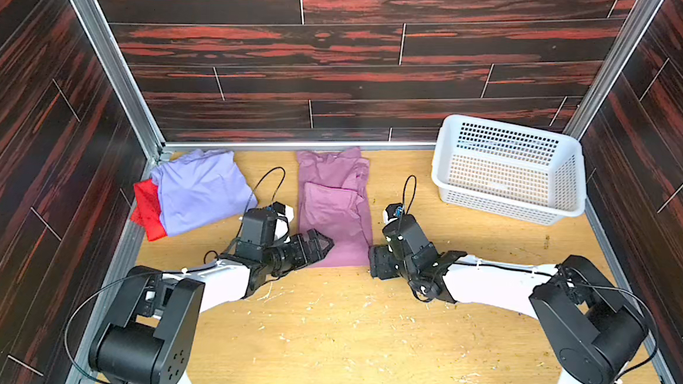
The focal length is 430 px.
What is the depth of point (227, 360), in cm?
85.9
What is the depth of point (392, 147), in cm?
126.1
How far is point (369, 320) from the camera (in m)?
0.908
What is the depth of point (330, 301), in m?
0.945
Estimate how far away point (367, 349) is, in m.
0.879
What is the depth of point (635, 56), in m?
0.988
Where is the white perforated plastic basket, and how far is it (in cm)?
(513, 171), 116.1 cm
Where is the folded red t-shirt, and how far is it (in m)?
(146, 209), 1.057 m
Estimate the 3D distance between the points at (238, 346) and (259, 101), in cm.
61.3
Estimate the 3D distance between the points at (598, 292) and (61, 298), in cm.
93.7
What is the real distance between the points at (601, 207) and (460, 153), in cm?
37.7
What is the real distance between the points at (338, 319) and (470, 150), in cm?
59.9
